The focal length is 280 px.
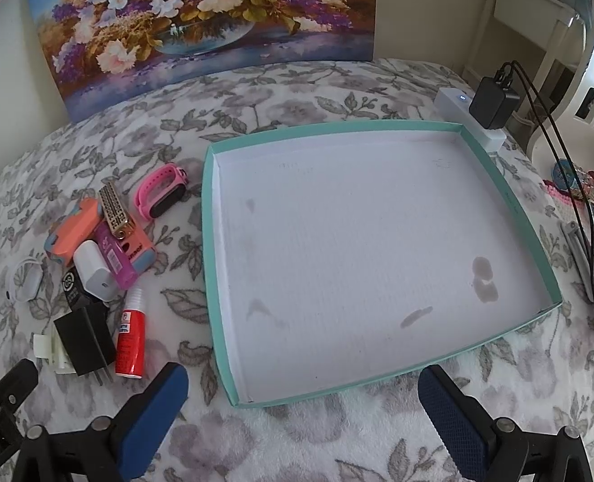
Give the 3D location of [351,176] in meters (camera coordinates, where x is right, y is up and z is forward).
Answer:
(0.053, 0.063, 0.262)

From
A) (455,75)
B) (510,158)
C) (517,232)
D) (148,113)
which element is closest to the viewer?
(517,232)

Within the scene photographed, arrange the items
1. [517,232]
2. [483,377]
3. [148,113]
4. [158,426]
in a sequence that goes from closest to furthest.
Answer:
[158,426] < [483,377] < [517,232] < [148,113]

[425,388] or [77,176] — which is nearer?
[425,388]

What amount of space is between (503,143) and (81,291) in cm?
54.9

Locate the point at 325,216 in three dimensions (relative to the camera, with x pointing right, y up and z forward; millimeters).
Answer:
(25, 22, 239)

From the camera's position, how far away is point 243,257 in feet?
0.73

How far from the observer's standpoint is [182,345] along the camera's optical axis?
0.19 m

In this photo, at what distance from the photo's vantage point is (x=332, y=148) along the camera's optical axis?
0.28m

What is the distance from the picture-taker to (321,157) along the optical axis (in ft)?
0.90

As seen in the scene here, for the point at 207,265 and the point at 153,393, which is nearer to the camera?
the point at 153,393

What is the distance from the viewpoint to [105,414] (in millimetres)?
156

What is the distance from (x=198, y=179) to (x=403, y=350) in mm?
250

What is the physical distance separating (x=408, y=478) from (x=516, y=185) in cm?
35.0

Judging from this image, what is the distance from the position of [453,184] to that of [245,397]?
0.28 meters

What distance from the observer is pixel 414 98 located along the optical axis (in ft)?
1.15

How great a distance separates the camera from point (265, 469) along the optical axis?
0.14 meters

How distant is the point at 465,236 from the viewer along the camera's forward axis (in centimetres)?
22.7

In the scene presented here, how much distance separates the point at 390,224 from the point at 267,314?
0.13 meters

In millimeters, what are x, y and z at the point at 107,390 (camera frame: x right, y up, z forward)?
(-163, -119, 167)

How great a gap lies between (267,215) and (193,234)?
0.07 metres

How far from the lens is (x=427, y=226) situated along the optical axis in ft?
0.76

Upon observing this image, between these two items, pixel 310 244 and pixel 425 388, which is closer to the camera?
pixel 425 388
